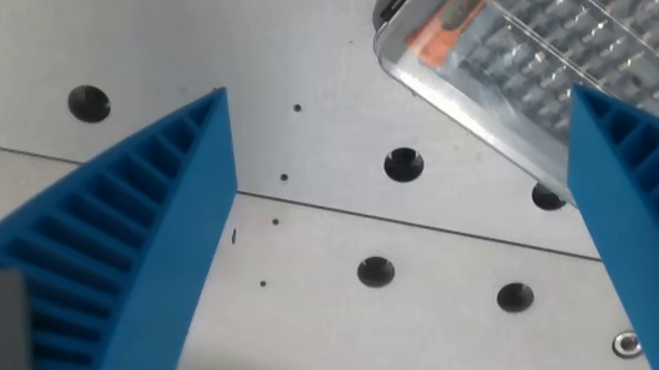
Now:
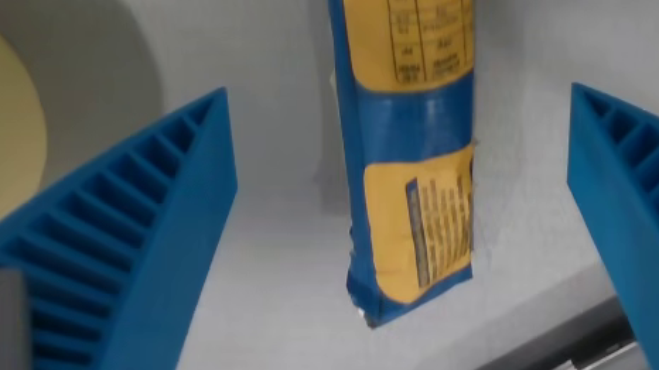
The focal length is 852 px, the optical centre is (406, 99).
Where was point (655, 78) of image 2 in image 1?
out of view
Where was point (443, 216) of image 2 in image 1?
out of view
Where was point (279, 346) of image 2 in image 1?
[219, 0]
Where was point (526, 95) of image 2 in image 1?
out of view
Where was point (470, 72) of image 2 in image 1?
out of view
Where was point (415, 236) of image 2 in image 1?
out of view
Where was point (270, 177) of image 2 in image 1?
out of view
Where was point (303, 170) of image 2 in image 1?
out of view
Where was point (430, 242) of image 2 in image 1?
out of view
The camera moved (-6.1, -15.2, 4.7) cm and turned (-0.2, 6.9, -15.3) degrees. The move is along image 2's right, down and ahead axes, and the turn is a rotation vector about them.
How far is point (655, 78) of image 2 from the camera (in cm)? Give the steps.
Match in image 1: out of view, so can't triangulate
Depth: about 25.4 cm
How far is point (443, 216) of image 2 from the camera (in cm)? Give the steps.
Match in image 1: out of view, so can't triangulate
Depth: about 24.3 cm
